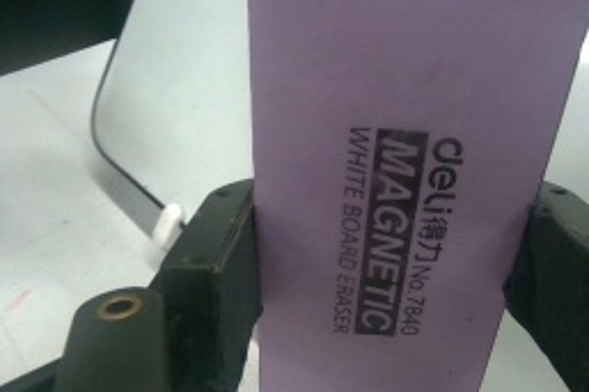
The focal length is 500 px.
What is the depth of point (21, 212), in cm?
30.1
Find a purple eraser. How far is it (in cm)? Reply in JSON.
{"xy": [420, 10], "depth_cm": 6.8}
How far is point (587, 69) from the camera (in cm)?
14.6
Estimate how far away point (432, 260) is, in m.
0.088
